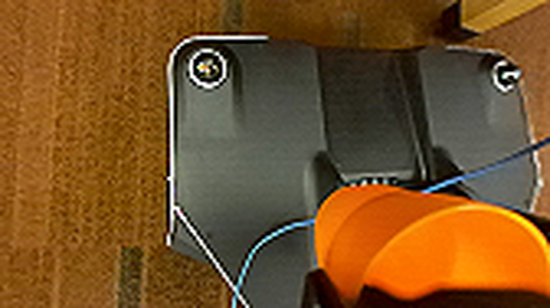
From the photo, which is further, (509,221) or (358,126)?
(358,126)

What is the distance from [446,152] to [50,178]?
77.7cm

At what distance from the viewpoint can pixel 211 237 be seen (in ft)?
1.329

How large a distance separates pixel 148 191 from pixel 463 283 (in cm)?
63.2

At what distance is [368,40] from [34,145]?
830 millimetres

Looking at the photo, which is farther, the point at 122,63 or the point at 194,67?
the point at 122,63

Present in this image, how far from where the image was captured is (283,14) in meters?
0.746

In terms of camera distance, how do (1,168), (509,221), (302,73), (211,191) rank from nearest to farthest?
(509,221)
(211,191)
(302,73)
(1,168)

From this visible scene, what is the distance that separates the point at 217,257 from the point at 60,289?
46.0 cm

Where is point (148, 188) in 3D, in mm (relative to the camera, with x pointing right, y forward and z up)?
(-282, 666, -77)

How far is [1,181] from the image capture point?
23.85 inches

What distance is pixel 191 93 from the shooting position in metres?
0.423

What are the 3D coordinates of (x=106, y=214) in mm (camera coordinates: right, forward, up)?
(-367, 646, -132)

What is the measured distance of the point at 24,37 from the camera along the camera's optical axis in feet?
2.030

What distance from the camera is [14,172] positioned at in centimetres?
61.1

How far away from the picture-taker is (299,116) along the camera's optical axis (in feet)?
1.491

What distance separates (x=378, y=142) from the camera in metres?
0.509

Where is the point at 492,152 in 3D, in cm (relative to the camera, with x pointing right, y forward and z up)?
(38.9, 53.0, 0.3)

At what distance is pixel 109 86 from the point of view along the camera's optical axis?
2.137 ft

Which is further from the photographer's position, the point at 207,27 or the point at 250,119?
the point at 207,27

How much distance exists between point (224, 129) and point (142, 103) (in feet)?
1.104

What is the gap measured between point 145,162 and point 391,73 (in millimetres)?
542

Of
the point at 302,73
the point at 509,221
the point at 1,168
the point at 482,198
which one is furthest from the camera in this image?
the point at 1,168
